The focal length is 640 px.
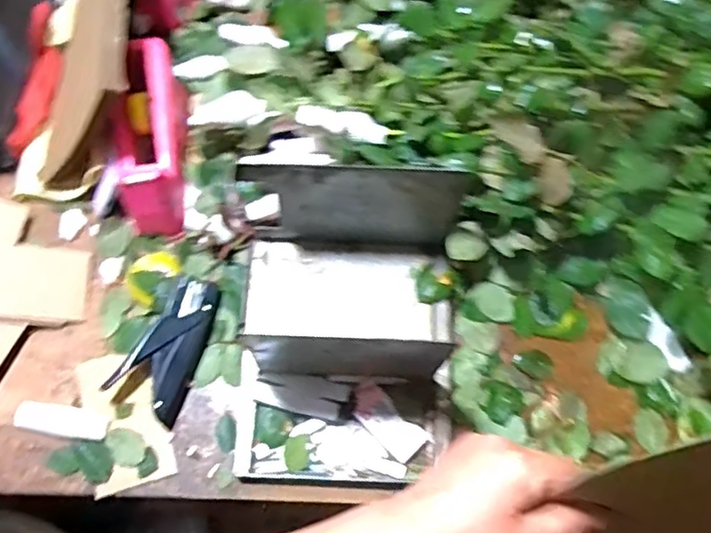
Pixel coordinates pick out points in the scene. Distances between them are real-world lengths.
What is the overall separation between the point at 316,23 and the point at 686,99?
0.431 meters

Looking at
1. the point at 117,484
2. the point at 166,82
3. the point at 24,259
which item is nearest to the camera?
the point at 117,484

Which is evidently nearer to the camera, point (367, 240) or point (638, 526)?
point (367, 240)

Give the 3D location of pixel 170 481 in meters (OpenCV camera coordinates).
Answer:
(-0.187, 0.218, 0.638)

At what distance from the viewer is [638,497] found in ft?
2.869

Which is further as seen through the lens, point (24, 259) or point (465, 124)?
point (24, 259)

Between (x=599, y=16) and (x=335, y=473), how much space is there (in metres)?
0.631

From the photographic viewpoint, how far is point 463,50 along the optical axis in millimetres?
720

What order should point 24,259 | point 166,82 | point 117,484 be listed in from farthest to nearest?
1. point 24,259
2. point 166,82
3. point 117,484

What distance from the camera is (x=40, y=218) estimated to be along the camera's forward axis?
0.738 metres

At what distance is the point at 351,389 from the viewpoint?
0.654m

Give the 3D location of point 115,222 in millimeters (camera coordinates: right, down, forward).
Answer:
(-280, -52, 738)

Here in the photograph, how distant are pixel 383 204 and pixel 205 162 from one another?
250mm

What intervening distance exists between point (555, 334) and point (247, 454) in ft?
1.136

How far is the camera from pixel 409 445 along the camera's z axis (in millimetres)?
625

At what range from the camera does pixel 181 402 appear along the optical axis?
0.663 meters

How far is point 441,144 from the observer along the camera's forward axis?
2.112 ft

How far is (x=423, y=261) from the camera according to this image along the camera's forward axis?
70.3 centimetres

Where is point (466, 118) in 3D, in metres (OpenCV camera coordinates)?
(0.115, -0.154, 0.667)

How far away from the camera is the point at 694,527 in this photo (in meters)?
0.847

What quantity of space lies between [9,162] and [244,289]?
32.9 centimetres

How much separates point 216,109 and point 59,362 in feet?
1.133

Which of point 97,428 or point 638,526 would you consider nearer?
point 97,428
